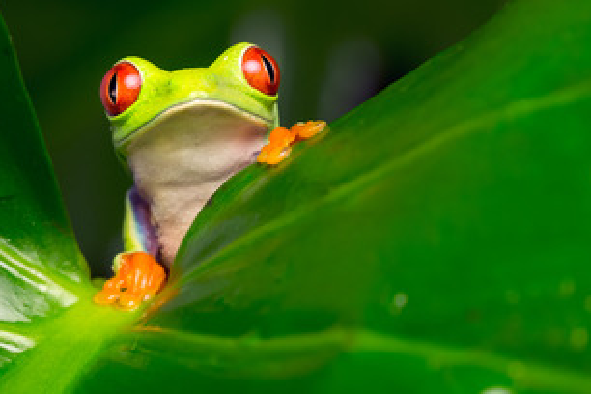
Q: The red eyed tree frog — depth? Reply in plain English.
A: From the lens, the red eyed tree frog is about 18.5 cm away.
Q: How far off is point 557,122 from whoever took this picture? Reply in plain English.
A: Along the camera's viewing axis, point 557,122 is 11.8 cm out.
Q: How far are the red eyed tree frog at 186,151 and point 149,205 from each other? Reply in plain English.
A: The red eyed tree frog at 186,151 and point 149,205 sit about 1.2 cm from each other.
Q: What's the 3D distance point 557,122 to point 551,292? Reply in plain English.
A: The segment joining point 557,122 and point 551,292 has a length of 1.3 cm.
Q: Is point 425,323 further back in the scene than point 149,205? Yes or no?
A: No.
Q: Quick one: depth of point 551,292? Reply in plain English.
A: Seen from the camera, point 551,292 lies at a depth of 11.5 cm.
